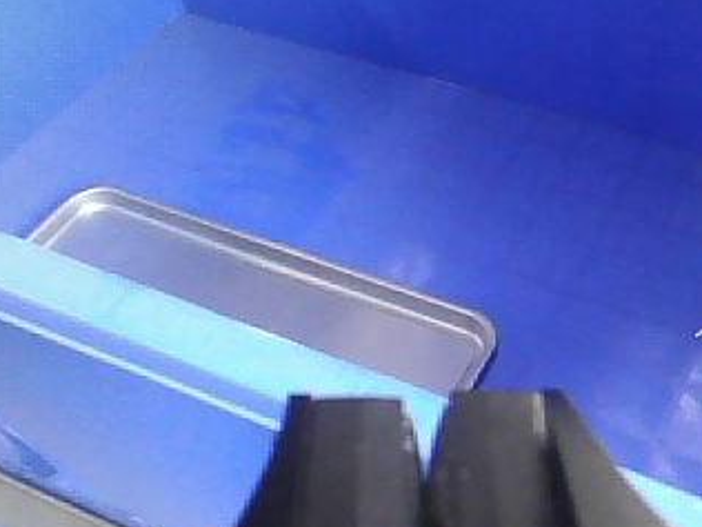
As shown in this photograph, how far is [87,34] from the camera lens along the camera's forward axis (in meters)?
0.625

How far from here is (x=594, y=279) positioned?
499 millimetres

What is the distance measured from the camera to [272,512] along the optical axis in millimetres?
95

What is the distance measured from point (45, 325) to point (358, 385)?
0.306 ft

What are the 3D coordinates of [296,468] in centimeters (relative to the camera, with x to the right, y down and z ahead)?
(-0.5, 1.8, 10.0)

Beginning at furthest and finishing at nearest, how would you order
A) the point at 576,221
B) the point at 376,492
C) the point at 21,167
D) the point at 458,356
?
1. the point at 21,167
2. the point at 576,221
3. the point at 458,356
4. the point at 376,492

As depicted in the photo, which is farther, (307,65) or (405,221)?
(307,65)

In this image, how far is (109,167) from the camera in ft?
1.938

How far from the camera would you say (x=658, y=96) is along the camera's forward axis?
539 mm

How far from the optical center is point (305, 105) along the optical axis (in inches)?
23.99

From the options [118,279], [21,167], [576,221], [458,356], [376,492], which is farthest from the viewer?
[21,167]

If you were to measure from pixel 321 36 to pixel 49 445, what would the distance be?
311 millimetres

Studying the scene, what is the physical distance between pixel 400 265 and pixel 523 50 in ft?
0.461

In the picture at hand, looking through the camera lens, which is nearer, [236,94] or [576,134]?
[576,134]

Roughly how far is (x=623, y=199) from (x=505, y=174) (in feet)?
0.199

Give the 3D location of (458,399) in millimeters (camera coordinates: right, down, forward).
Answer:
(11, 14, 112)

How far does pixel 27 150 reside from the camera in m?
0.599

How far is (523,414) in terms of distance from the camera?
0.109 m

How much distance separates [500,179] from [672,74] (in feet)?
0.324

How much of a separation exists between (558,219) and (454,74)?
123mm

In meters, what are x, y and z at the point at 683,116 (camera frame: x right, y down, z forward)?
(0.166, -0.073, 0.539)

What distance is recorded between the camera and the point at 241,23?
670 mm

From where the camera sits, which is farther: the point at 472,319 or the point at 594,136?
the point at 594,136
